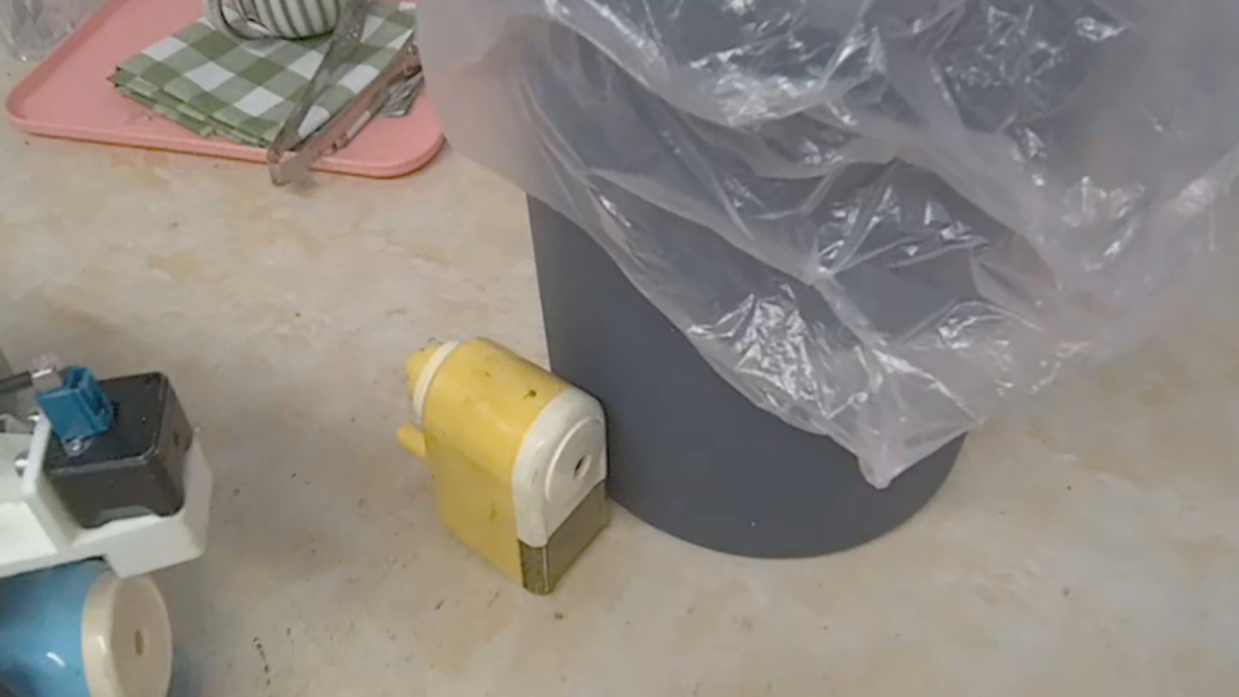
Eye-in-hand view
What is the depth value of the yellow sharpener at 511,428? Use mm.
Approx. 383 mm.
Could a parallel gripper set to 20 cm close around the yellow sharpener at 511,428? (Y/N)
Y.
